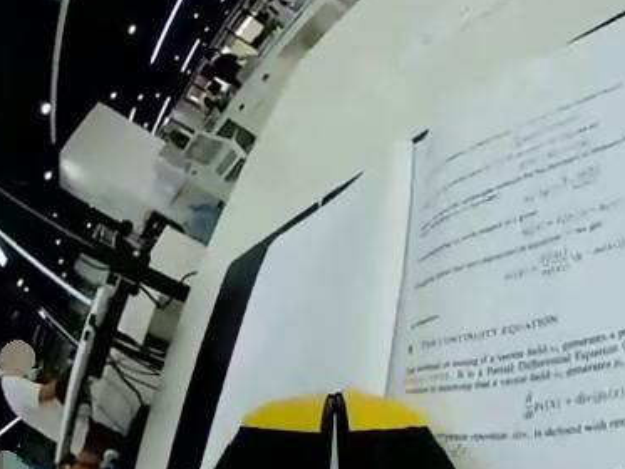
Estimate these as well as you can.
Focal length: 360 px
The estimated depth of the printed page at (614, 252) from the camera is 2.8 inches.
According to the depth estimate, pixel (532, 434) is 2.7 inches from the camera.
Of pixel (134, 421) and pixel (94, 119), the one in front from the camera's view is pixel (134, 421).
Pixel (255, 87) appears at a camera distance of 99.5 inches.
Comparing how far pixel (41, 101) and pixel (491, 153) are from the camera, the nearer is pixel (491, 153).
